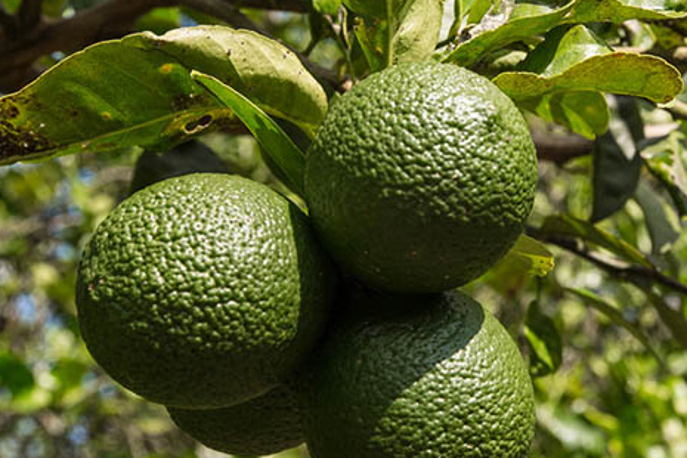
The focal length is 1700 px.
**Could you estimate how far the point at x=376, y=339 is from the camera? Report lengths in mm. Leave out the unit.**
467

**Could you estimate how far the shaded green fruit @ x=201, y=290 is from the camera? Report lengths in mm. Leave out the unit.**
440

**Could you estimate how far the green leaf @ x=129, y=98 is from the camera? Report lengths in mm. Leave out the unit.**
467

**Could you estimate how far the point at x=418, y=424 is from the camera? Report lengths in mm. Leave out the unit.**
452

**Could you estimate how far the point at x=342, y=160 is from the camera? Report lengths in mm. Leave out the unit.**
450

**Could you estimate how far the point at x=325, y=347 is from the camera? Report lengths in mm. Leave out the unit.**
476

